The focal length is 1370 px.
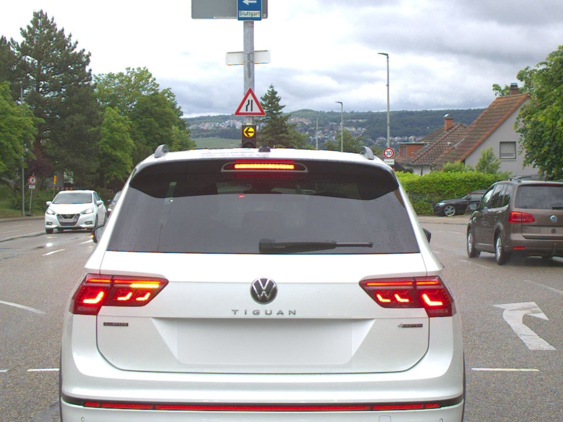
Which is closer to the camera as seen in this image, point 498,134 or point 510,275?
point 510,275

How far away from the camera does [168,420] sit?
18.1 ft

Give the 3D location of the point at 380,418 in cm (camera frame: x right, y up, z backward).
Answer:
(40, -83, -555)

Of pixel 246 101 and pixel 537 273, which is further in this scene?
pixel 246 101

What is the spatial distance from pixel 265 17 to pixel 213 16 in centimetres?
142

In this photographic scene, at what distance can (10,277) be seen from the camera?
22.3m

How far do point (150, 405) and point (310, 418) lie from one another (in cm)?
64

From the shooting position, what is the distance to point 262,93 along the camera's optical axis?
1403 inches

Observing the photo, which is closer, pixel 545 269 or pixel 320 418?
pixel 320 418

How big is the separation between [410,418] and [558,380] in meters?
5.32

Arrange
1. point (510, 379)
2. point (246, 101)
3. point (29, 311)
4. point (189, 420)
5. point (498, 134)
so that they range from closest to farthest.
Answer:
point (189, 420), point (510, 379), point (29, 311), point (246, 101), point (498, 134)

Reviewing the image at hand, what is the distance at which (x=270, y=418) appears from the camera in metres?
5.48

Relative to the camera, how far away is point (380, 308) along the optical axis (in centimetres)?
561

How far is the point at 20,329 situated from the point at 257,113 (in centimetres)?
2155

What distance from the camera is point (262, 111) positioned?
35.7 m

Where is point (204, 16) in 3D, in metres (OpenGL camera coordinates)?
(-2.02, 5.05, -35.88)

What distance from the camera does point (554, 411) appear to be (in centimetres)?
923

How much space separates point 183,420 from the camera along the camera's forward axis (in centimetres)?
553

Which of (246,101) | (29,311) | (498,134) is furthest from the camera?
(498,134)

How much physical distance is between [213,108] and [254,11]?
2722 millimetres

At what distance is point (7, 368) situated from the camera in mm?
11179

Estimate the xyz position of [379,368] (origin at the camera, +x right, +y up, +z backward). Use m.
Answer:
(0.40, -0.64, -5.64)

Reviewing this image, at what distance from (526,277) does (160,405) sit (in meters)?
17.4
